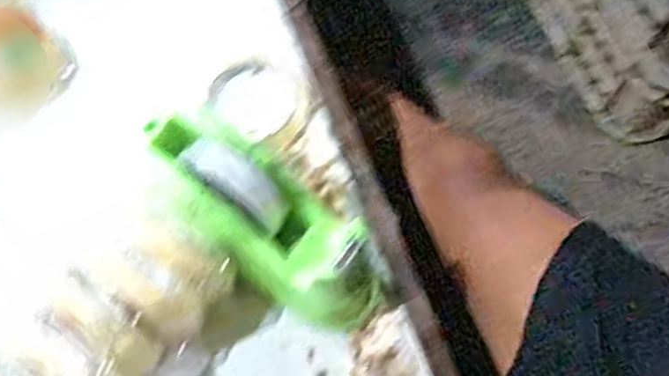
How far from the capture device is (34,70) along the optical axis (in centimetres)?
55.3

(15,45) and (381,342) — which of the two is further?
(15,45)

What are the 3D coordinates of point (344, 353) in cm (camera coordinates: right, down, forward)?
(0.6, 12.7, 46.9)

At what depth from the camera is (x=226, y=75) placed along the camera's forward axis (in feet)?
1.835

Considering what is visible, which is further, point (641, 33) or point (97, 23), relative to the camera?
point (641, 33)

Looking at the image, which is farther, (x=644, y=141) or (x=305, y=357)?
(x=644, y=141)

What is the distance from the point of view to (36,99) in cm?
55.3

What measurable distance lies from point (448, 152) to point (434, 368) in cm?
21.8

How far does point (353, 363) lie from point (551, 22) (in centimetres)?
61.5

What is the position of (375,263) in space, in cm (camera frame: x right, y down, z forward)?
(3.1, 6.1, 49.3)

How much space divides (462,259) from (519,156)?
34.3 cm

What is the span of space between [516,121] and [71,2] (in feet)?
1.887

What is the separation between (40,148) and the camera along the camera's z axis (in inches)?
21.55

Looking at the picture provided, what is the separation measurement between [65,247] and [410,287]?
0.310 metres

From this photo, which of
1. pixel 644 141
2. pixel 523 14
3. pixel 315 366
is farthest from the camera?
pixel 523 14

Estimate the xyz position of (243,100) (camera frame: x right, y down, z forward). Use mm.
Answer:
(-83, -78, 552)

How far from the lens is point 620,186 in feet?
2.708

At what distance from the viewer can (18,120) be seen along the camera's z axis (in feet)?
1.780

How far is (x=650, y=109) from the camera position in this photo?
0.753 m

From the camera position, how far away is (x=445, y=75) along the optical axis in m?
0.908

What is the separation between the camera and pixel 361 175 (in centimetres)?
52.5

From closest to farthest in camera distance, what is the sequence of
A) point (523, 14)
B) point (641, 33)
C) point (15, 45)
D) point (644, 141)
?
point (15, 45) → point (641, 33) → point (644, 141) → point (523, 14)

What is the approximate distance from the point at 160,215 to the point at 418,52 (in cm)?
59.8
